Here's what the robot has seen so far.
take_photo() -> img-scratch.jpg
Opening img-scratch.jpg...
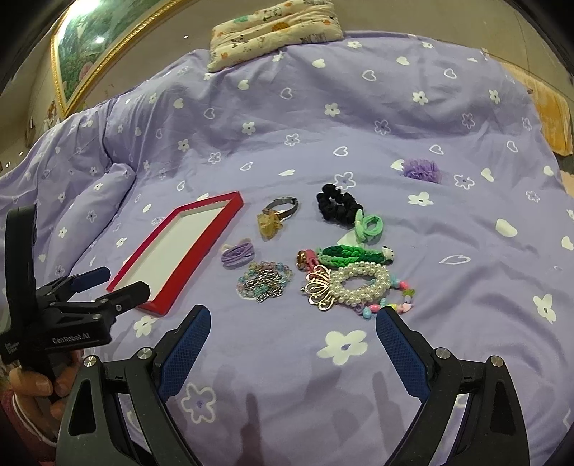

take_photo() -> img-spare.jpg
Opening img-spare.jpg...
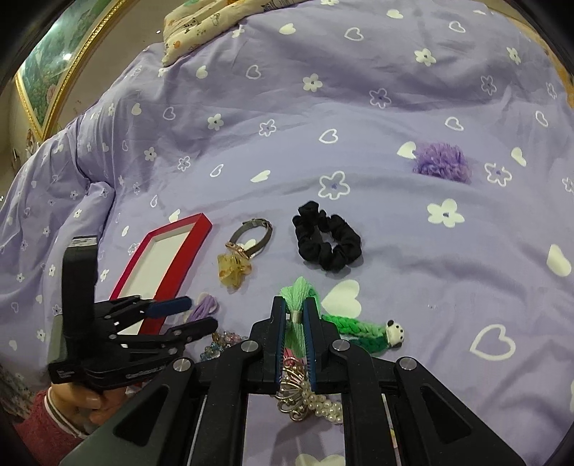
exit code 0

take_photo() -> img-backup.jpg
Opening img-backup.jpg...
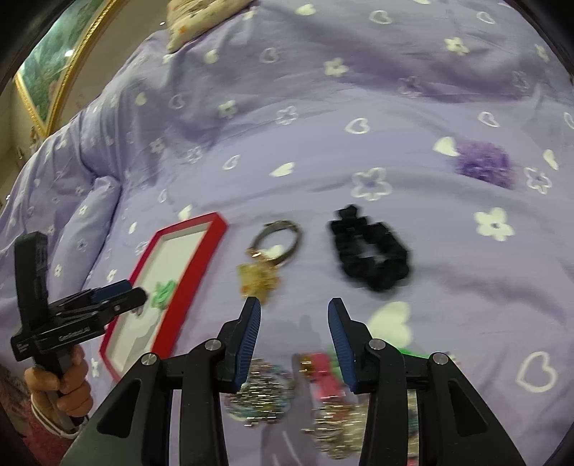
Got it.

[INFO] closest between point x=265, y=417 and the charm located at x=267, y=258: Point x=265, y=417
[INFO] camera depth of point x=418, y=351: 127 millimeters
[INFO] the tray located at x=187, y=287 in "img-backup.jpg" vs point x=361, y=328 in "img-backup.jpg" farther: The tray located at x=187, y=287 in "img-backup.jpg"
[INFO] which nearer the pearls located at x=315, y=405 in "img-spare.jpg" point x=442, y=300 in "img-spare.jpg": The pearls located at x=315, y=405 in "img-spare.jpg"
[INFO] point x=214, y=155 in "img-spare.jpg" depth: 475 millimeters
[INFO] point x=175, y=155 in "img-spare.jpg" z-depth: 503 millimeters
